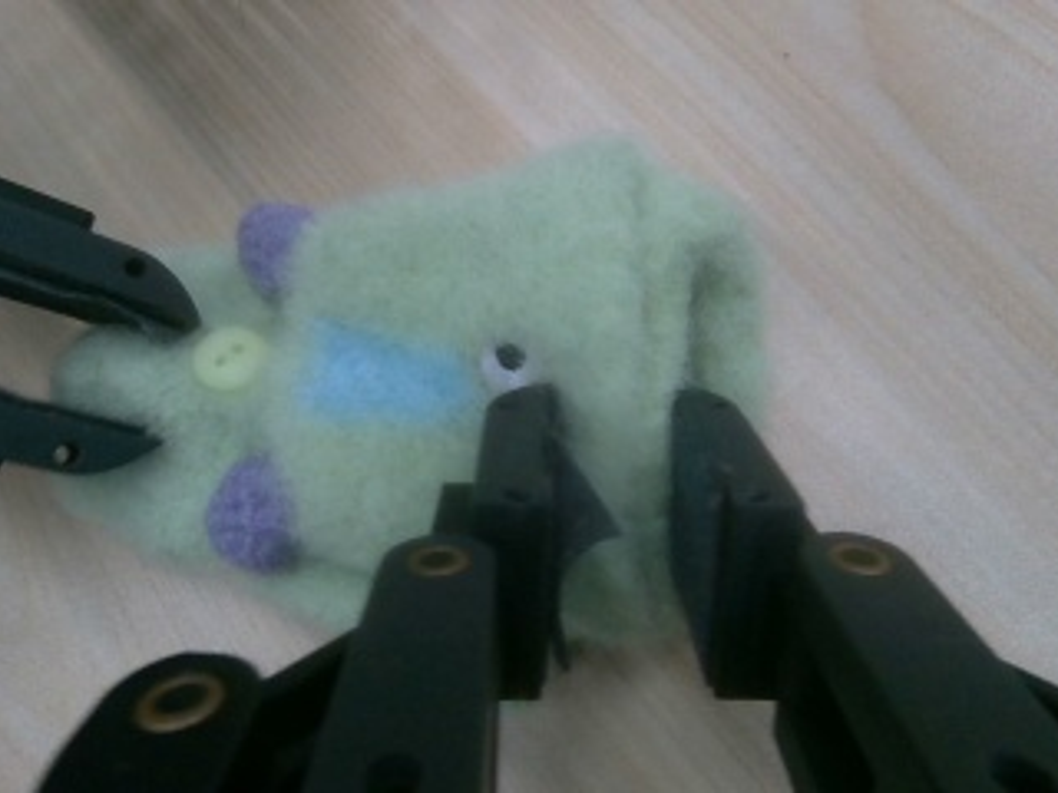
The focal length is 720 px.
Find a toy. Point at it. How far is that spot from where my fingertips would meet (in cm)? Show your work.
Where the fingertips would meet: pixel (594, 438), depth ~ 11.2 cm
Toy: pixel (616, 282), depth ~ 8.4 cm
Ahead = object depth - fingertip depth = 8.4 - 11.2 = -2.8 cm
Right of the fingertips ~ 0.0 cm
Down from the fingertips ~ -2.0 cm
Straight-line distance = sqrt(ahead**2 + right**2 + down**2) = sqrt((-2.8)**2 + 0.0**2 + (-2.0)**2) = 3.4 cm
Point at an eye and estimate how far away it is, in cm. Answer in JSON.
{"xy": [504, 358], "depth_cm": 9.1}
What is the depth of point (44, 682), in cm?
12.6
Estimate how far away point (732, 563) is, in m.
0.068
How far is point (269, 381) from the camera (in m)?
0.095
